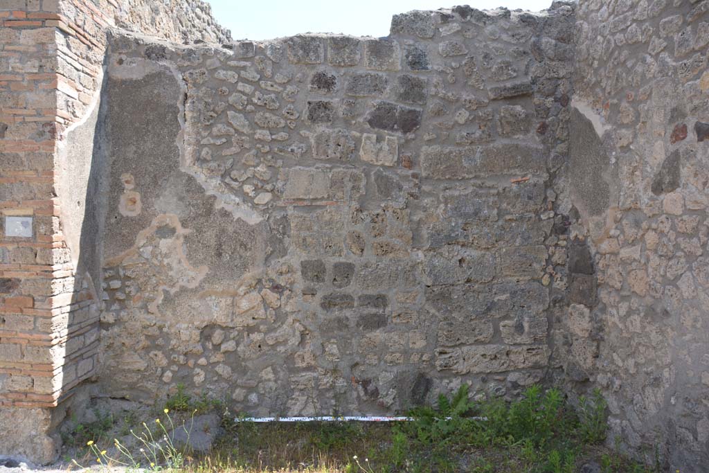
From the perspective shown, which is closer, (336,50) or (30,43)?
(30,43)

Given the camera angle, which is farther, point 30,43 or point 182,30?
point 182,30

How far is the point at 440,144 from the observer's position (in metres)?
4.08

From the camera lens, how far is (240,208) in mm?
3953

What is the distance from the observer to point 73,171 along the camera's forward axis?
3.61 meters

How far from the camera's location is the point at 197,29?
5309 millimetres

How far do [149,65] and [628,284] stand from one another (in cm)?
355

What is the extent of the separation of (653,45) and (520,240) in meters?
1.53

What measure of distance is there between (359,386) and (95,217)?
222 centimetres

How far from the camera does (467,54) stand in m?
4.09

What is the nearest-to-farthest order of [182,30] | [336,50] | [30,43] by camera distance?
[30,43]
[336,50]
[182,30]

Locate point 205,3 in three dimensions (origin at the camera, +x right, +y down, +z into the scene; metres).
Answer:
(-1.47, -2.30, 5.47)

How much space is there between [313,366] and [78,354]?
1.58m

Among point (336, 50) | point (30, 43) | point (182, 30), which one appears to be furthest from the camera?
point (182, 30)

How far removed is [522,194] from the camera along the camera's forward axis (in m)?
4.08

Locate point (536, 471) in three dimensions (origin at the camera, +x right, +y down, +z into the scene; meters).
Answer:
(1.05, 1.36, 3.21)

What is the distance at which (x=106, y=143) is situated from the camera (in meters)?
3.94

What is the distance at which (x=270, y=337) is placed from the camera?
3959 mm

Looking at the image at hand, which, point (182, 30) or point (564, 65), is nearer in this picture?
point (564, 65)

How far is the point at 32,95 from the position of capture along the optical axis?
3430 millimetres

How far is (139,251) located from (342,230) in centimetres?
145

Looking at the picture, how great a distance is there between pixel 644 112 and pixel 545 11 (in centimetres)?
139

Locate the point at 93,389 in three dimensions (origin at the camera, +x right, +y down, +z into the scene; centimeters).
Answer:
(-184, 107, 389)
